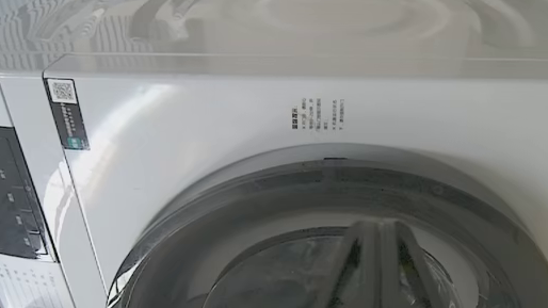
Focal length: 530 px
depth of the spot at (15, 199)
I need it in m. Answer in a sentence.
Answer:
The z-distance from the camera to the spot at (15, 199) is 0.512 meters.
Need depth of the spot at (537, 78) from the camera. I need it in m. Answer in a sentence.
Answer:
The estimated depth of the spot at (537, 78) from the camera is 0.402 meters.
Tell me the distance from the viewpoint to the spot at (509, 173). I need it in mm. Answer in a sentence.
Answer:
The spot at (509, 173) appears at a camera distance of 445 millimeters.
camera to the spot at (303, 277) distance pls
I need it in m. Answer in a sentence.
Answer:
The estimated depth of the spot at (303, 277) from the camera is 0.526 meters.
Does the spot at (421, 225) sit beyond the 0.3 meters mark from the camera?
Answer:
Yes.
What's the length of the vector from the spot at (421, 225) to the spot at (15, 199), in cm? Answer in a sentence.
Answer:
distance from the spot at (421, 225) to the spot at (15, 199) is roughly 36.3 centimeters
